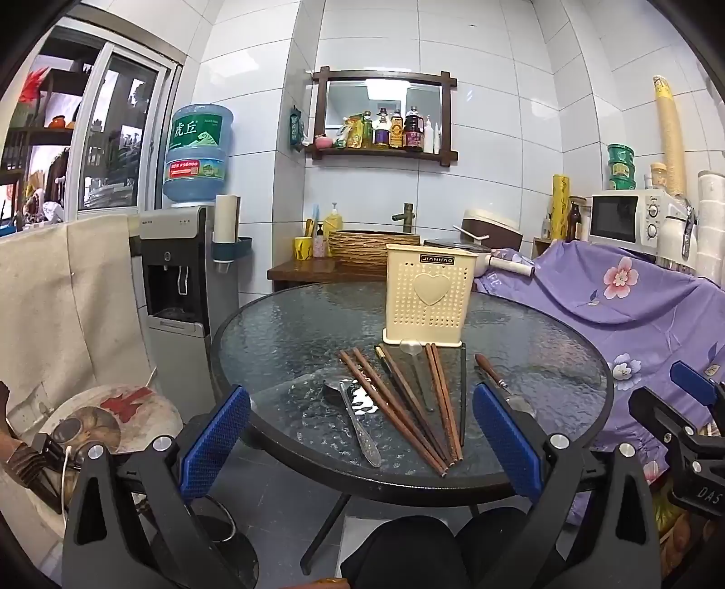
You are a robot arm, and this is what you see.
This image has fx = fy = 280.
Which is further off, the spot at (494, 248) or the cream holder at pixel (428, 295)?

The spot at (494, 248).

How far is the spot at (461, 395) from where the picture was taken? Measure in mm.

Roughly 316 millimeters.

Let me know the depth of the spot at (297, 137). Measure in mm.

It's 1038 millimeters away.

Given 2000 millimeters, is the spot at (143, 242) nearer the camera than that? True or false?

True

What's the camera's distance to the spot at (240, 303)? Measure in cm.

115.2 centimeters or so.

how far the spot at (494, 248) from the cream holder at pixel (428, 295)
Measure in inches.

35.2 inches

